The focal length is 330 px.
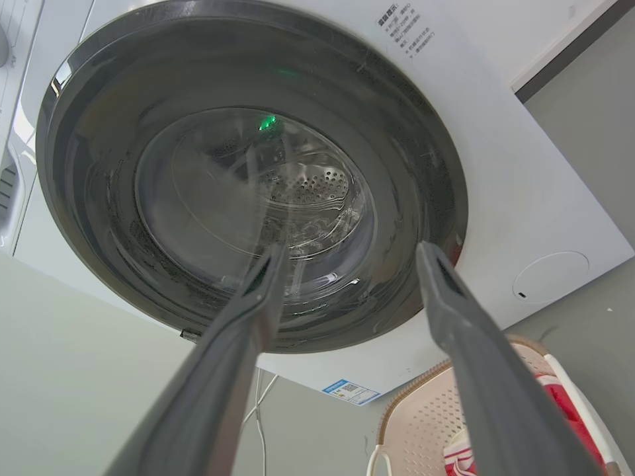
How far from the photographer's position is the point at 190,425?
0.06 meters

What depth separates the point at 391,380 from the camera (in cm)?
68.0

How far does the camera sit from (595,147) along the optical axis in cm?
60.9

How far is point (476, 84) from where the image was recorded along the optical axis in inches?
12.13

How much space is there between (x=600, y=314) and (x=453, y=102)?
42.1 cm

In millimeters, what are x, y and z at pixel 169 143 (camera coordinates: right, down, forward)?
(-166, -107, 383)

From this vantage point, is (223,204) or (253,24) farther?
(223,204)

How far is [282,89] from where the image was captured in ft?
1.00

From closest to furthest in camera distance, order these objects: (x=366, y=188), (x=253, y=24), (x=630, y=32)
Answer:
(x=253, y=24) → (x=366, y=188) → (x=630, y=32)

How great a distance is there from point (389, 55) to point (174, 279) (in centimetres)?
41.2

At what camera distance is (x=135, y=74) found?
0.994ft

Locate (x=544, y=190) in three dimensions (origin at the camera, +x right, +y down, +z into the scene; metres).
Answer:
(0.283, -0.059, 0.382)

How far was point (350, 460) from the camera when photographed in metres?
0.74

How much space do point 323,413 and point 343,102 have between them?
87.3 centimetres

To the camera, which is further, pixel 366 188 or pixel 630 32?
pixel 630 32

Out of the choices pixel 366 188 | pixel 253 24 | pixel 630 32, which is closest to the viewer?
pixel 253 24

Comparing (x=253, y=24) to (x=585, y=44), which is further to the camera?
(x=585, y=44)

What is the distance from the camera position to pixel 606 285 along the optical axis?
47.3 cm

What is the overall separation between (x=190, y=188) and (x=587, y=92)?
2.881 feet

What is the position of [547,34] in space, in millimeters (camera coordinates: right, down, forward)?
(585, -522, 764)

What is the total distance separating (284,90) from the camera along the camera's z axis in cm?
30.5

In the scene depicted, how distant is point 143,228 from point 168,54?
0.24 meters

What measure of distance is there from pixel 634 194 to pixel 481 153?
0.39 metres
